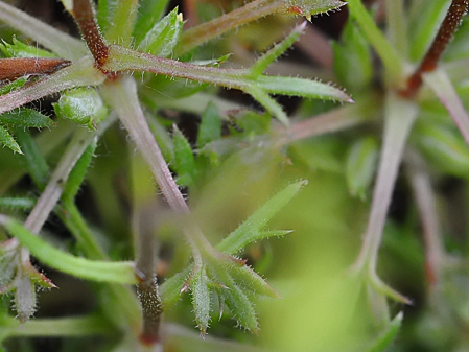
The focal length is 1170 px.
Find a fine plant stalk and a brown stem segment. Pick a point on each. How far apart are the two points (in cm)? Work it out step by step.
Fine plant stalk: at (385, 177), depth: about 7.9 cm
Brown stem segment: at (148, 276), depth: about 6.8 cm
Difference in the image plane: about 1.7 cm
Depth difference = 7.9 - 6.8 = 1.1 cm
Total distance = sqrt(difference in the image plane^2 + depth difference^2) = sqrt(1.7^2 + 1.1^2) = 2.0 cm
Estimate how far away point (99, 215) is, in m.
0.09
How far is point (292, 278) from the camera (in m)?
0.08
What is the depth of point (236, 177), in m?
0.08
